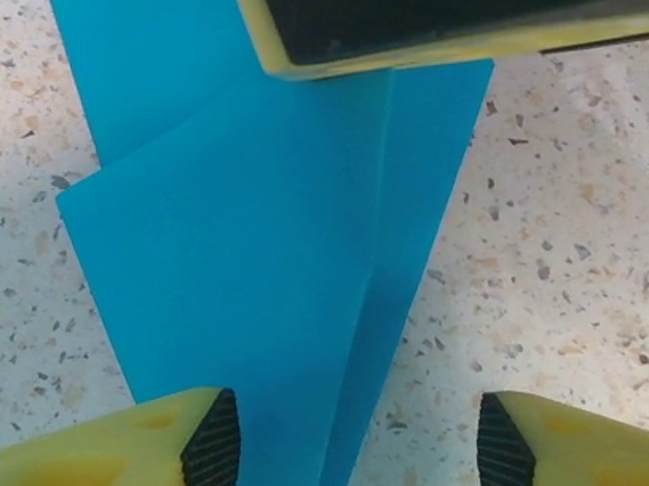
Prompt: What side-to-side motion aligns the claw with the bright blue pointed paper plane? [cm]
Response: Left by 2.1 cm

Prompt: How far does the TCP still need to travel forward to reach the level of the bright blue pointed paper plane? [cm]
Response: Around 3.6 cm

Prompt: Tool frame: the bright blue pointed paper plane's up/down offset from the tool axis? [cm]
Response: Up by 1.2 cm

